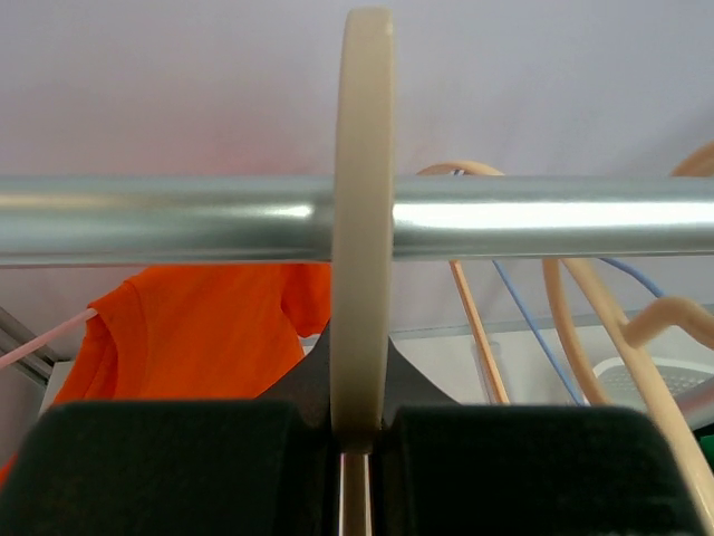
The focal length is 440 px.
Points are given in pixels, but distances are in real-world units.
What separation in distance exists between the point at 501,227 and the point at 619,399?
61.4 centimetres

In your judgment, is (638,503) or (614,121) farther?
(614,121)

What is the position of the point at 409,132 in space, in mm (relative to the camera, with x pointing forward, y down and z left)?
(359, -115, -41)

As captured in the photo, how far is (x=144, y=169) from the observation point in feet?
1.172

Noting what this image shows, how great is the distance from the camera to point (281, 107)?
1.075 ft

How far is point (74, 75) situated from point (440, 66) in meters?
0.253

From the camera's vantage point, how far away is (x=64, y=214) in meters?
0.081

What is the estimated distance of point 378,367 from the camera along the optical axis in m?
0.067

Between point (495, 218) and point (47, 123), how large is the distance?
1.166 ft

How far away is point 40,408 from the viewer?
566mm

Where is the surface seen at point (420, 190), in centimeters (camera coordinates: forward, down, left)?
(8.9, -1.7, -1.2)

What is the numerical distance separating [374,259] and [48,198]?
6.5 centimetres

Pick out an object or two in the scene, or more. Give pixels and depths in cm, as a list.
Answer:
- rail (167, 218): 8.3 cm
- t-shirt (191, 325): 28.2 cm

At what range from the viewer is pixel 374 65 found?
65 mm

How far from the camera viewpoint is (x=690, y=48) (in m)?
0.332

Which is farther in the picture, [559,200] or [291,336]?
[291,336]

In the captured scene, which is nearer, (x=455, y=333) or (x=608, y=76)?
(x=608, y=76)

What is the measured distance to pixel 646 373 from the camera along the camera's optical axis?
0.513 ft
